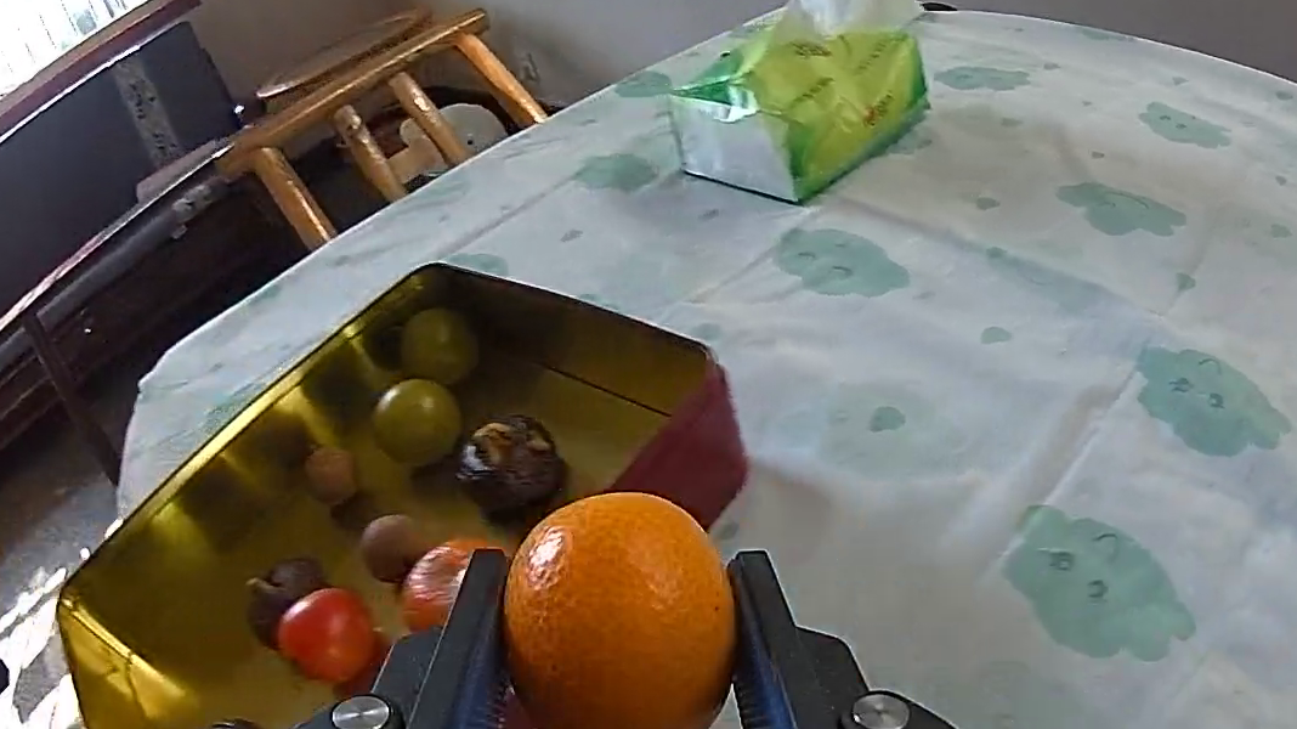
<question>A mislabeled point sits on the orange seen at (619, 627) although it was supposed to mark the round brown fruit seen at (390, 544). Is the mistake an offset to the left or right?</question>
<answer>right</answer>
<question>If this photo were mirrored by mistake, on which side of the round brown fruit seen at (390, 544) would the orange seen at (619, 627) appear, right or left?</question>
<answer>left</answer>
